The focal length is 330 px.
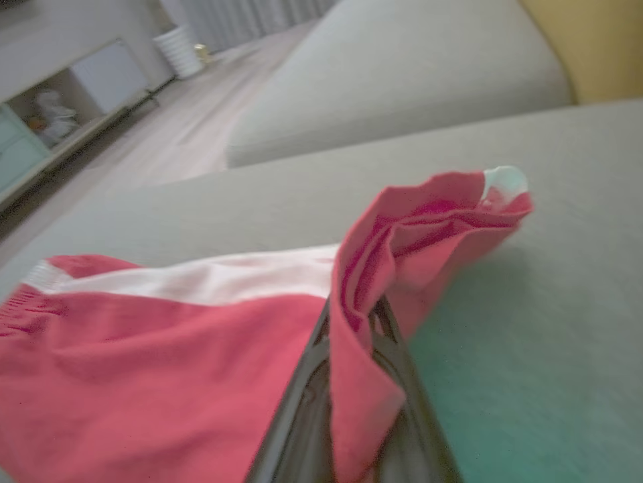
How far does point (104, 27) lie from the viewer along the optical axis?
108.18 inches

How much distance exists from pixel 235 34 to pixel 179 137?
2351 mm

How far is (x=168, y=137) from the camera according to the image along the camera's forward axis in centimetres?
205.3

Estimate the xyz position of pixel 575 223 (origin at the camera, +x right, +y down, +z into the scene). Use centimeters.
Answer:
(14.3, -1.1, 17.3)

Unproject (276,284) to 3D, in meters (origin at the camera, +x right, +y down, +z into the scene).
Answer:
(-0.025, 0.024, 0.189)

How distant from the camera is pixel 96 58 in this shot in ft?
7.640

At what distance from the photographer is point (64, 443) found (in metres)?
0.145

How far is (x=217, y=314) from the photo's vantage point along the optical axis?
17.7 cm

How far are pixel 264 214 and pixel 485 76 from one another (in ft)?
1.196

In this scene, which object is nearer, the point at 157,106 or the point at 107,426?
the point at 107,426

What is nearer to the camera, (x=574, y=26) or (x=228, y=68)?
(x=574, y=26)

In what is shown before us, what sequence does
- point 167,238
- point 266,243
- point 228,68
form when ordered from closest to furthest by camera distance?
point 266,243 → point 167,238 → point 228,68

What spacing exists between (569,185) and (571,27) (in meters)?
0.396

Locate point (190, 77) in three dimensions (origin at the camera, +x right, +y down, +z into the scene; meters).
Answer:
(-1.200, -1.507, 3.260)

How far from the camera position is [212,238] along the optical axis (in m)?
0.297

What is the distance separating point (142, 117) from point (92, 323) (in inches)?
118.32

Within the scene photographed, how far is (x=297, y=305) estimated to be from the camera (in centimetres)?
16.8

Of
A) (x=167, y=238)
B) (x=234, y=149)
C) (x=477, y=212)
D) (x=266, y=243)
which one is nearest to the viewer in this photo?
(x=477, y=212)

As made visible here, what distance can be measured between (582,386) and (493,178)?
0.320 feet

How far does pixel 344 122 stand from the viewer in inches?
19.97

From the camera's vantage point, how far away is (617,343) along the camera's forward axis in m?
0.123

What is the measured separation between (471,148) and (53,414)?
1.045ft
